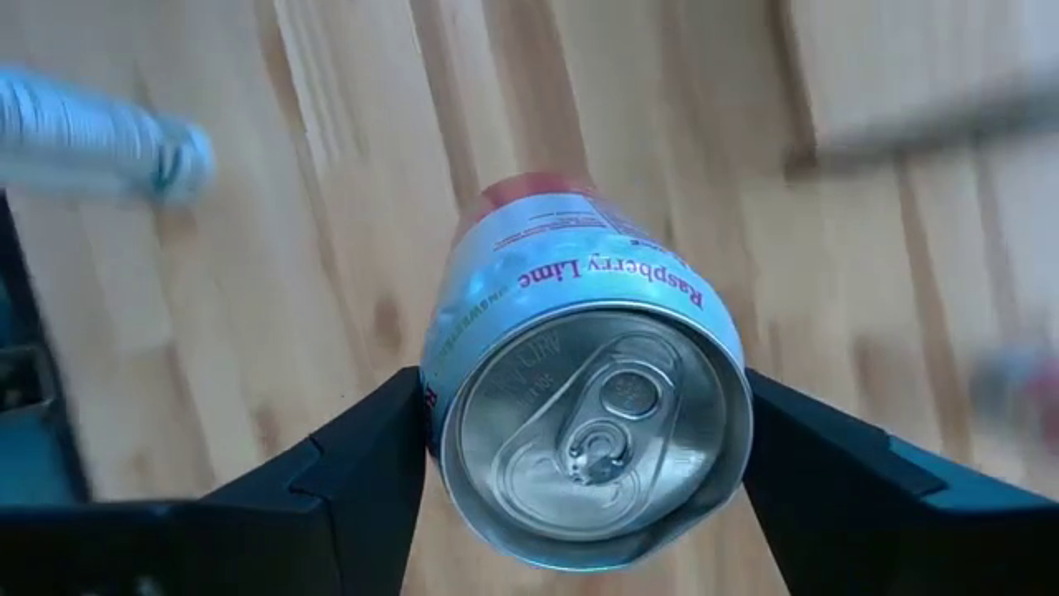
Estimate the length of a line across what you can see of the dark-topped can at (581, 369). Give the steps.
Physical size ~ 5.1 cm
Endpoints: (425, 387), (741, 352)
Size in pixels = sqrt((741 - 425)**2 + (387 - 352)**2) = 318 px
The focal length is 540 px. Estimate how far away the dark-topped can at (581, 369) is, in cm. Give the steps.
Distance from the camera = focal length * physical size / size in pixels = 540 * 5.1 / 318 = 8.7 cm
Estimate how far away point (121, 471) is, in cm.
39.1
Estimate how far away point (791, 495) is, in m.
0.08
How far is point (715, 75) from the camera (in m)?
0.33
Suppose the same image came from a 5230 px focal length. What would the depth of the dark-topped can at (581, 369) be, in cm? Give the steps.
Distance from the camera = focal length * physical size / size in pixels = 5230 * 5.1 / 318 = 83.9 cm
